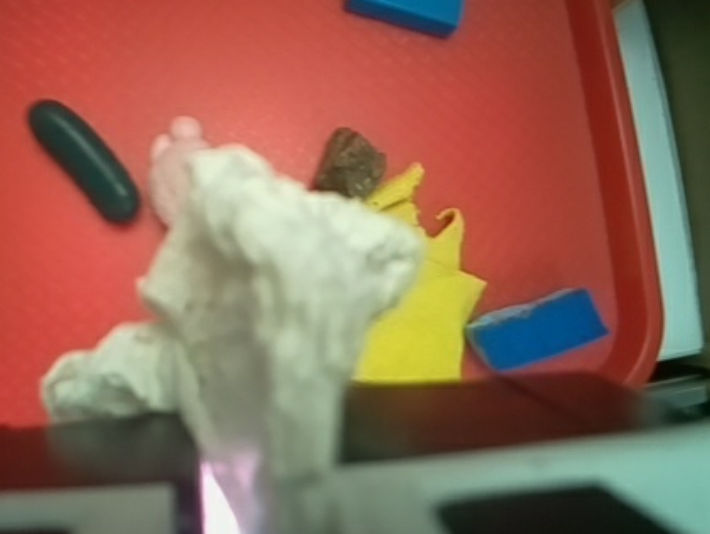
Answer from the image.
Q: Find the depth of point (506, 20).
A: Estimated at 34.0 cm.
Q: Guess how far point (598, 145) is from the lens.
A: Looks like 35.1 cm.
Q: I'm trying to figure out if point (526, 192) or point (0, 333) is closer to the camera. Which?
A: Closer: point (0, 333)
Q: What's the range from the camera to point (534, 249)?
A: Maybe 33.8 cm.
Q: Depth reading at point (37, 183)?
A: 26.3 cm.
